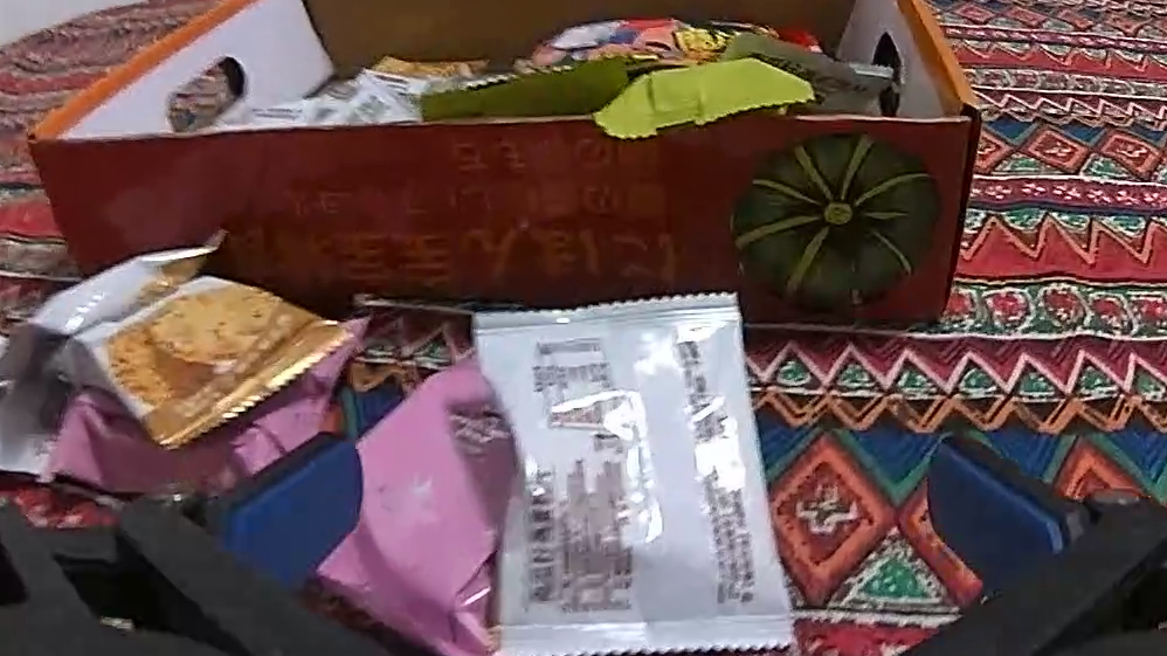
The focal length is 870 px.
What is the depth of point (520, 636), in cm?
15.4
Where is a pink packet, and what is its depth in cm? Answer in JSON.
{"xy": [425, 504], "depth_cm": 18.4}
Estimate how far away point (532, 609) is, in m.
0.16
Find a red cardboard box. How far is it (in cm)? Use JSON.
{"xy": [530, 212], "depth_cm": 25.1}
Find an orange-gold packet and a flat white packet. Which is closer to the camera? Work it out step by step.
Orange-gold packet: pixel (214, 352), depth ≈ 21.4 cm
Flat white packet: pixel (635, 469), depth ≈ 17.9 cm
Compare the depths: 17.9 < 21.4
Closer to the camera: flat white packet
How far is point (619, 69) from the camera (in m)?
0.25
